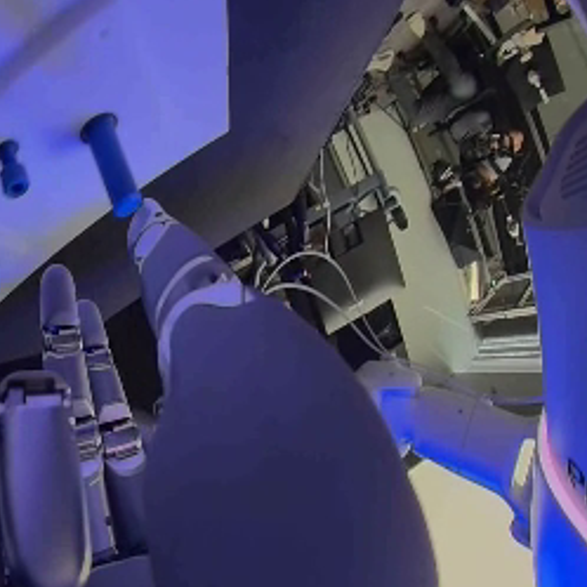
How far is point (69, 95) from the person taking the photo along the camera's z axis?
10.9 centimetres

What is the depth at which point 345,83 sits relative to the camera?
310mm

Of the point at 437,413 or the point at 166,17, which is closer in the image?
the point at 166,17

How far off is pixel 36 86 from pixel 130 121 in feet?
0.23

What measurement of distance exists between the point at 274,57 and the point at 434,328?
3.46m

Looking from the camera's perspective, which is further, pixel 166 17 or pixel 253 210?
pixel 253 210

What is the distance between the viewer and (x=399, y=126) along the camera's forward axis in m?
3.15

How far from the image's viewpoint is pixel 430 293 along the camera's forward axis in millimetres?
3301

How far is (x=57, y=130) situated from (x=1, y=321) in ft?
0.90

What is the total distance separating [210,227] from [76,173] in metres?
0.34

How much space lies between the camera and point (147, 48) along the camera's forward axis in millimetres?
128

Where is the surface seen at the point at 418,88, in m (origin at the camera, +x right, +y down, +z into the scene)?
(1.185, -1.440, 2.691)

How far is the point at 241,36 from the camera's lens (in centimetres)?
17.0

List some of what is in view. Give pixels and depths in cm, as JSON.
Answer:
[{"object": "blue peg", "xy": [109, 159], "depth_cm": 13.2}]

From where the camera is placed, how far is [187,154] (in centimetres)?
24.8

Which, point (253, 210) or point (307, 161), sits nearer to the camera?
point (307, 161)

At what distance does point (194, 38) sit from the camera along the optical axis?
0.14 meters

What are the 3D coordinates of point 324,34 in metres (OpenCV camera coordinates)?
(0.033, -0.150, 0.217)
